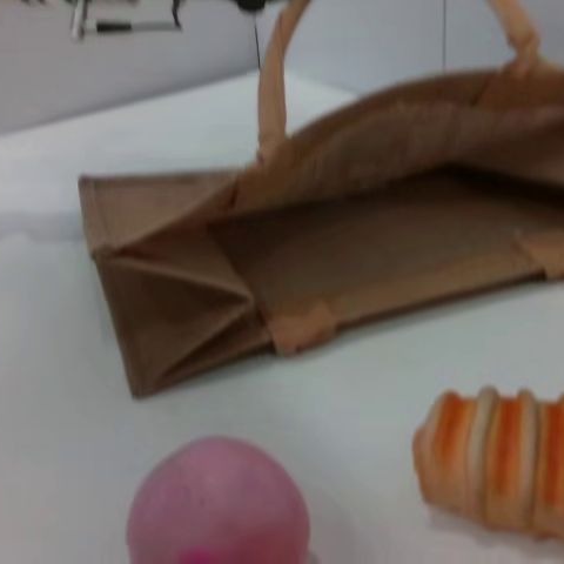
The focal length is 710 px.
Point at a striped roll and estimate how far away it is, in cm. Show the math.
Pixel: (505, 462)
Opposite edges: (495, 529), (508, 396)
Size in pixels = √((508 - 495)² + (529 - 396)²) = 134 px
Real size ≈ 5.5 cm
Distance = focal length × real size / size in pixels = 710 × 5.5 / 134 = 29.1 cm
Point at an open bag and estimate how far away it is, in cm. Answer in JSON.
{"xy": [327, 260], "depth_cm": 49.7}
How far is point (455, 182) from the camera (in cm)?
57.7
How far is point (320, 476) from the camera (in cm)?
34.0
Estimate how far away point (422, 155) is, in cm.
50.2
